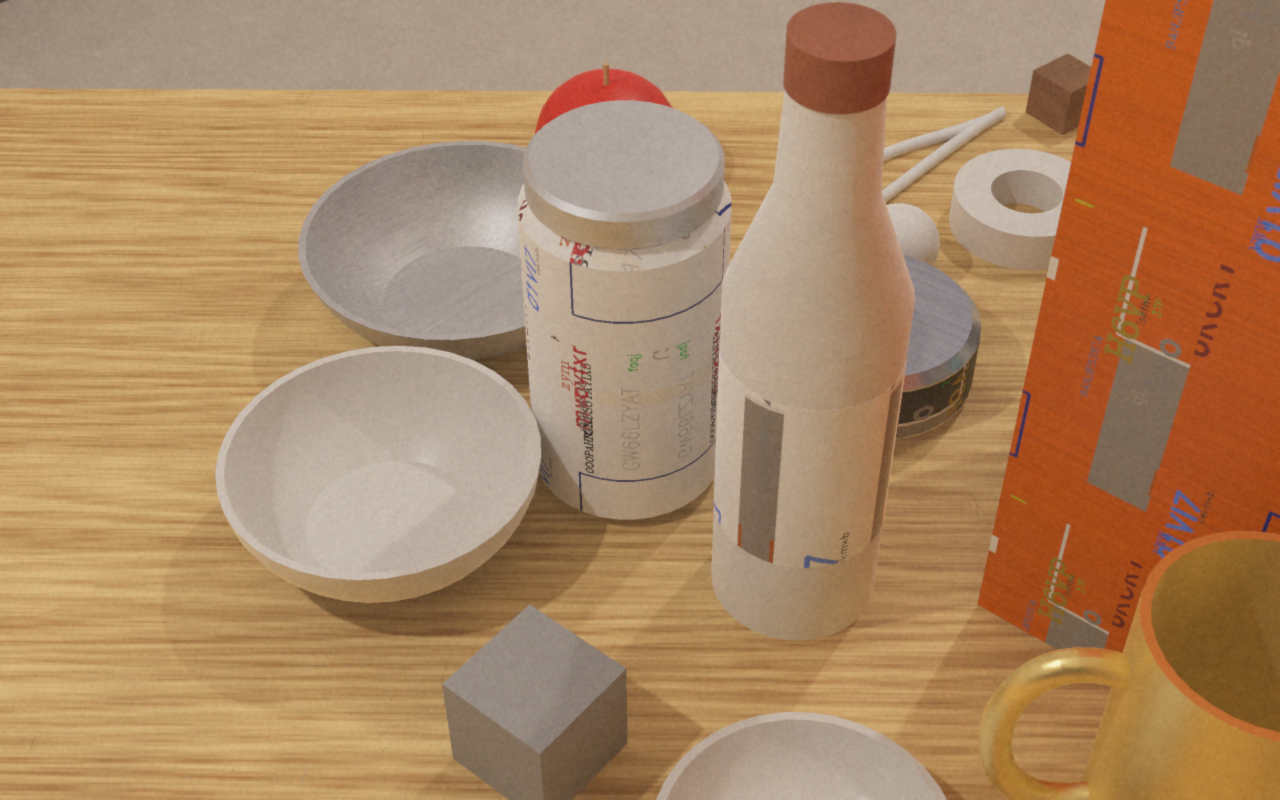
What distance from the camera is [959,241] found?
0.760m

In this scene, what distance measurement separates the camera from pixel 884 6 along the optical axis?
8.018 feet

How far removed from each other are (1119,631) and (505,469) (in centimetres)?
23.0

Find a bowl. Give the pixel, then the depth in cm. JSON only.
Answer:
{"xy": [379, 472], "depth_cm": 65.5}

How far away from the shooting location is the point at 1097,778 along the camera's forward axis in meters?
0.507

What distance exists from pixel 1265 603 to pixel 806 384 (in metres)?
0.150

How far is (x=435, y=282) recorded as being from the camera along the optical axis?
737 mm

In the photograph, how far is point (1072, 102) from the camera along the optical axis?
808 millimetres

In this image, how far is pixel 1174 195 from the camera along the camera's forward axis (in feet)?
1.502

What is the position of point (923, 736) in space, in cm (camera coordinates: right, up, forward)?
(9.6, -11.4, 57.1)

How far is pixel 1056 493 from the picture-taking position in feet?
1.811

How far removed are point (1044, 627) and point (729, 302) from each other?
17.6 centimetres

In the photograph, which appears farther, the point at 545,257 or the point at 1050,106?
the point at 1050,106

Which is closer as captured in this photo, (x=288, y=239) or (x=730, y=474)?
(x=730, y=474)

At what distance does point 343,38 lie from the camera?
239.1 cm

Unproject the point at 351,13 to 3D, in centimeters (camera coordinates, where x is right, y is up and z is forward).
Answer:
(-41.7, 55.9, 243.8)

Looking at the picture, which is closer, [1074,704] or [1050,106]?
[1074,704]

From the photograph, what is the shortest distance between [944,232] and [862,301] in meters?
0.280
